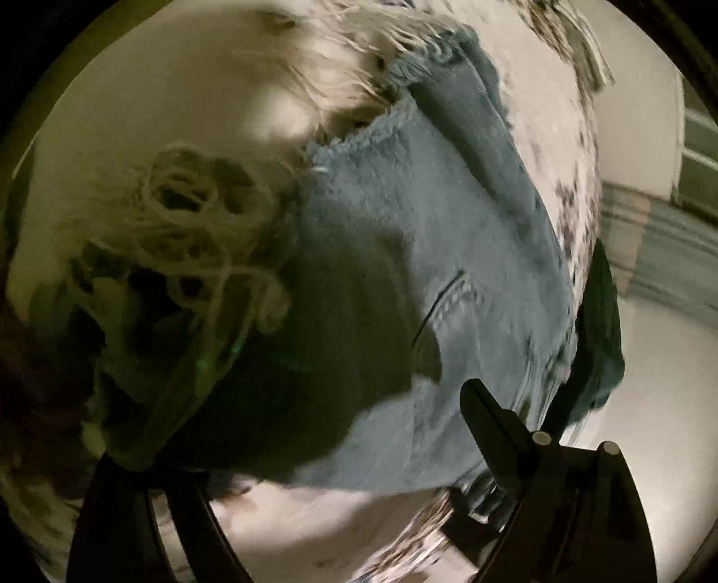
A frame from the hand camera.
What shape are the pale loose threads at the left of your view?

Curly and looped

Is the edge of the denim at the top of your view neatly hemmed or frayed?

Frayed, with loose threads

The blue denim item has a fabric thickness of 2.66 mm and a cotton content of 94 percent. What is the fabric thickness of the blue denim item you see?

2.66 mm

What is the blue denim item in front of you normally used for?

It is normally worn as clothing.

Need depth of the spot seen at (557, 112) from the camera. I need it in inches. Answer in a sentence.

From the lens, the spot seen at (557, 112) is about 9.6in away.

